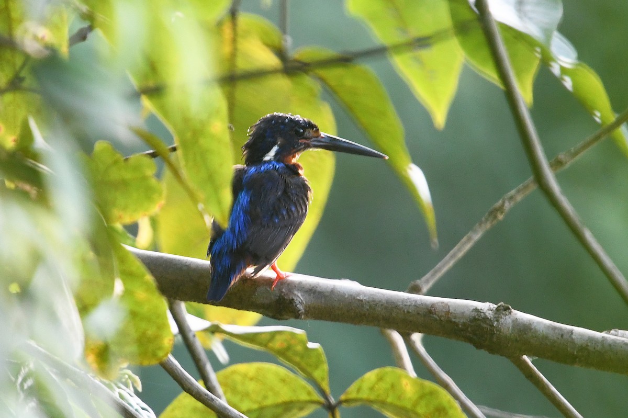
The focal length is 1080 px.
Prompt: What's the camera's distance to the thin twig at (195,349)? Measure in mm.
Response: 525 millimeters

